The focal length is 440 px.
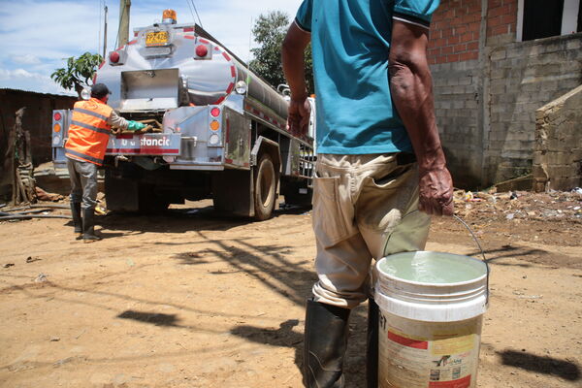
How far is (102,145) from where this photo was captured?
5.12 meters

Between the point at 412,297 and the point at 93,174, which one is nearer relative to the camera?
the point at 412,297

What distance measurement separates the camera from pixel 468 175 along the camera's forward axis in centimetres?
1056

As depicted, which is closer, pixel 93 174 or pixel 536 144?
pixel 93 174

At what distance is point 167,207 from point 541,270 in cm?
562

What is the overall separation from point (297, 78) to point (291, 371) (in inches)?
53.8

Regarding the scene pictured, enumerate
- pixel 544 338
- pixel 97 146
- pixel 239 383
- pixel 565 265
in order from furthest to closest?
pixel 97 146 > pixel 565 265 > pixel 544 338 > pixel 239 383

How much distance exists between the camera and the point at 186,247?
15.3ft

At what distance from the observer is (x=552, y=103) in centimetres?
773

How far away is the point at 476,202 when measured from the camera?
749cm

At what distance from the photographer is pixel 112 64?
5973mm

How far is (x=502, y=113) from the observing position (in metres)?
9.91

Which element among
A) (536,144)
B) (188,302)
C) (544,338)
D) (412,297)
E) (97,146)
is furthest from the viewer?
(536,144)

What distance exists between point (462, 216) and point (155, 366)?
18.9 feet

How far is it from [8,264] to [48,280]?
81 cm

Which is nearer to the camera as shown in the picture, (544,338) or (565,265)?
(544,338)

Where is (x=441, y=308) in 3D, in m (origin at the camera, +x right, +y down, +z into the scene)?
(0.45, 0.34, 1.32)

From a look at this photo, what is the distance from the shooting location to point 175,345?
7.60 feet

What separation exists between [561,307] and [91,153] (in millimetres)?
4725

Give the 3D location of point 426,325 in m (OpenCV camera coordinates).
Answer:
(0.41, 0.40, 1.35)

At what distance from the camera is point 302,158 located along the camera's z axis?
848 cm

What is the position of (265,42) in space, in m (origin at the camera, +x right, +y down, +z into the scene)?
(-1.12, -6.63, 19.33)

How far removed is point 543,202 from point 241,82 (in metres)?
5.01
